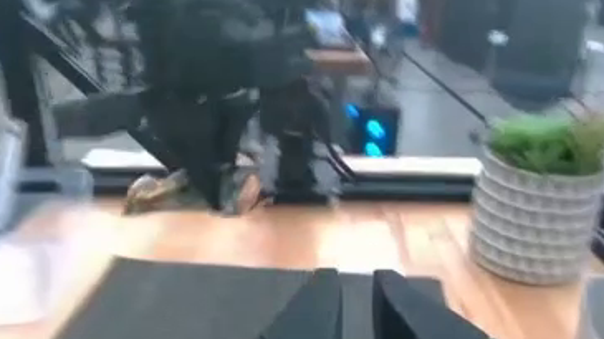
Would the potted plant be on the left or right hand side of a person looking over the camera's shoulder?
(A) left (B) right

B

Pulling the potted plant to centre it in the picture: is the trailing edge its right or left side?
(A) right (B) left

A

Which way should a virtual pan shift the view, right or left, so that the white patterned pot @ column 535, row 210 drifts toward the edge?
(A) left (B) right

A

